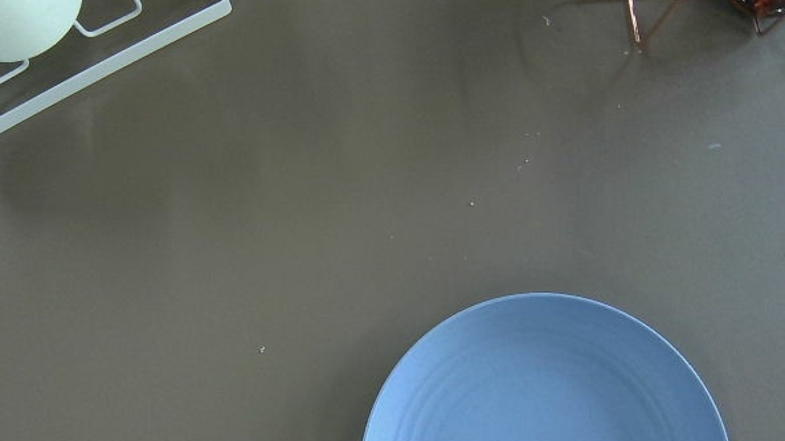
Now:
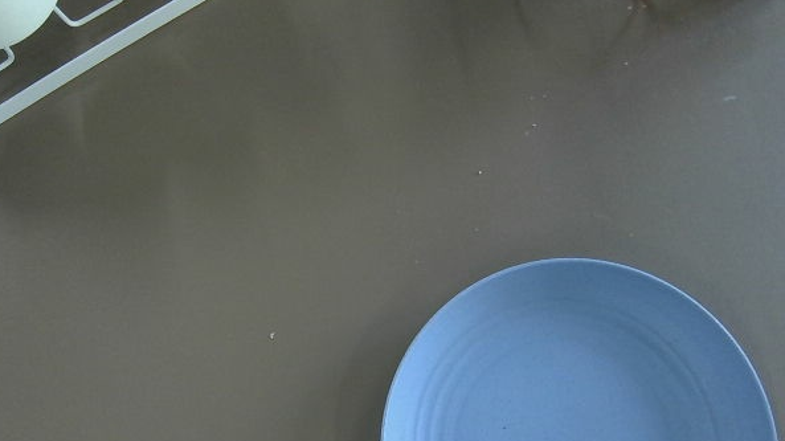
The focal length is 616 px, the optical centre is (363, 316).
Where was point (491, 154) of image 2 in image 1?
[484, 186]
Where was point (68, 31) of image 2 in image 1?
[84, 41]
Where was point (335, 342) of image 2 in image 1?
[323, 359]
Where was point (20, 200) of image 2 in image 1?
[26, 203]
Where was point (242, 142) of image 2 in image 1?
[245, 160]
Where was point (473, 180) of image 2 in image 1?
[464, 211]
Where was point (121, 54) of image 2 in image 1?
[132, 67]
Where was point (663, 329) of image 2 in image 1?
[636, 366]
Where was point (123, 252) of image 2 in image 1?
[124, 259]
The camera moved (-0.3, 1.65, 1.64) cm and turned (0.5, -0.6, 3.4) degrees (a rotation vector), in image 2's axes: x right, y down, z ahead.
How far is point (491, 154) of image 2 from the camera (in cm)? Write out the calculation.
Same point in image 1: (484, 186)
Lens distortion: small
Corrected for the turn = (484, 186) rotated by (-0.5, 0.6, -3.4) degrees = (483, 184)
Disparity in y = 184 - 154 = 30 px
Pixels from centre = 184 - 316 = -132 px
Depth = (focal length * move down - pixels from centre * move ahead) / disparity = (616 * 1.65 - (-132) * 1.64) / 30 = (1016.4 - (-216.48)) / 30 = 1232.88 / 30 = 41.1 cm
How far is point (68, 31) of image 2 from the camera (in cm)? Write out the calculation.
Same point in image 1: (84, 41)
Lens distortion: small
Corrected for the turn = (84, 41) rotated by (-0.5, 0.6, -3.4) degrees = (77, 65)
Disparity in y = 65 - 31 = 34 px
Pixels from centre = 65 - 316 = -251 px
Depth = (focal length * move down - pixels from centre * move ahead) / disparity = (616 * 1.65 - (-251) * 1.64) / 34 = (1016.4 - (-411.64)) / 34 = 1428.04 / 34 = 42.0 cm
